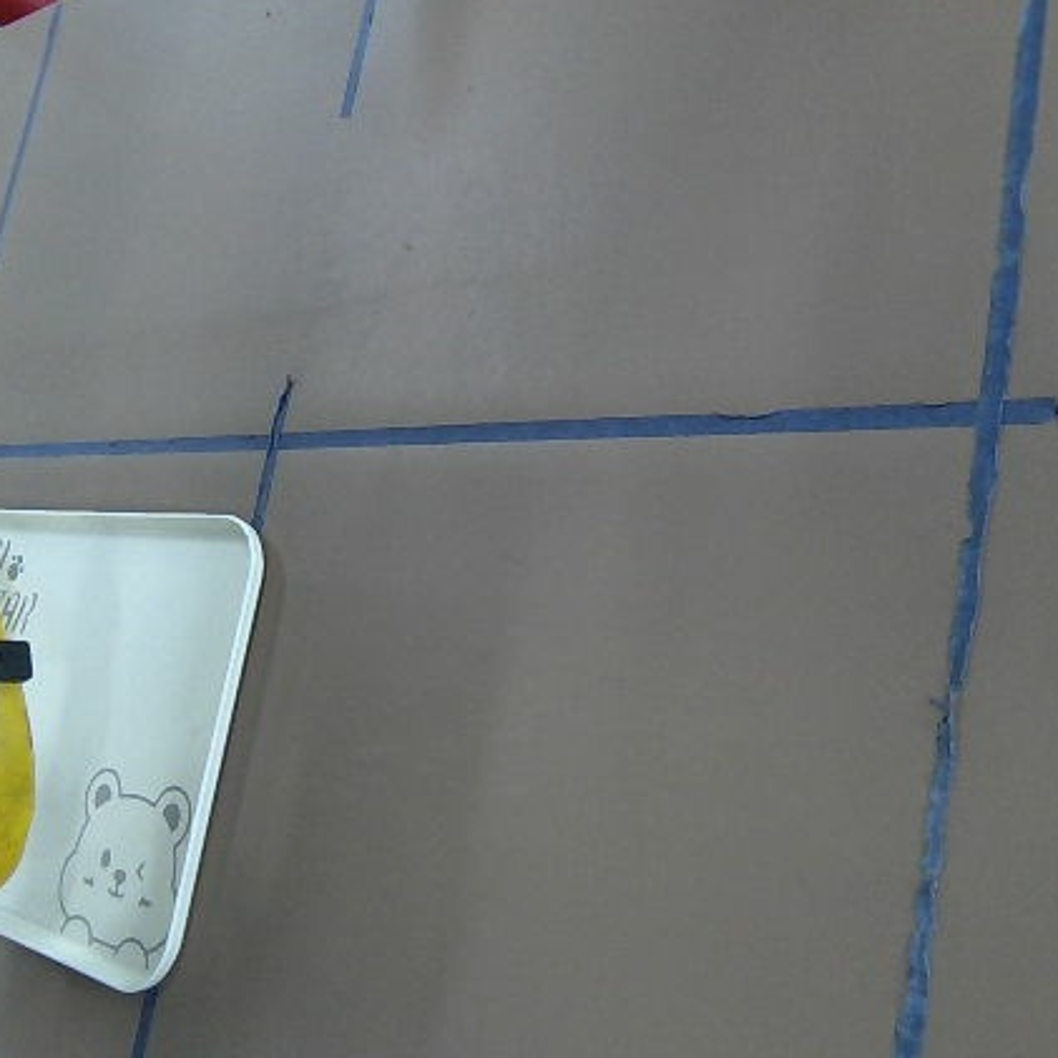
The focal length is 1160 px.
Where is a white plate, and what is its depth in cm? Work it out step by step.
Location: (131, 601)
Endpoints: (10, 935), (103, 513)
Span in the image = √((103 − 10)² + (935 − 513)²) = 432 px
True span ≈ 26.8 cm
Depth = focal length × true span / span in the image = 1160 × 26.8 / 432 = 72.0 cm
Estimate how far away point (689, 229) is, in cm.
53.0
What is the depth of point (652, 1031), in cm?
45.2
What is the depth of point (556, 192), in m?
0.58
